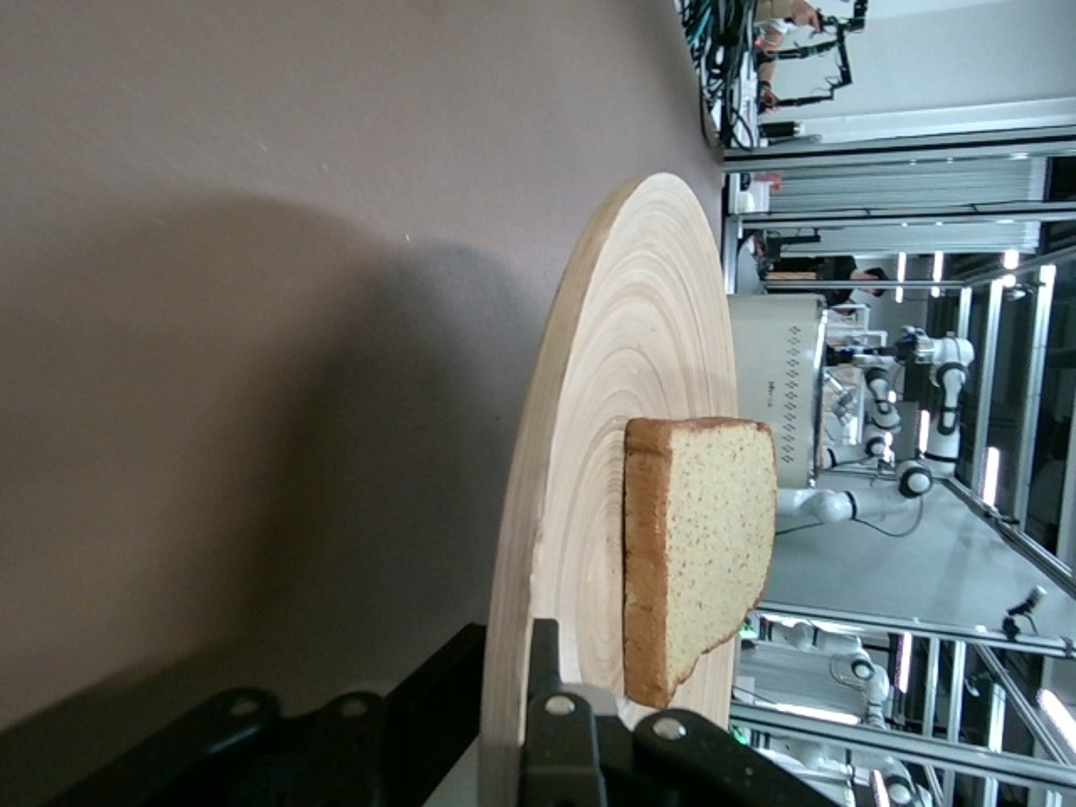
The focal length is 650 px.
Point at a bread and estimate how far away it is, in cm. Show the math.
Position in the image: (696, 548)
Edges: (699, 419), (699, 659)
Span in pixels = 659 - 419 = 240 px
Physical span ~ 9.2 cm
Depth = focal length * physical span / span in pixels = 650 * 9.2 / 240 = 24.9 cm
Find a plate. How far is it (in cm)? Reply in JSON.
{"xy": [622, 370], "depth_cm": 22.0}
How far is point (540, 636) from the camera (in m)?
0.149
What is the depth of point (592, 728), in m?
0.111
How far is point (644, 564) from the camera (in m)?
0.222
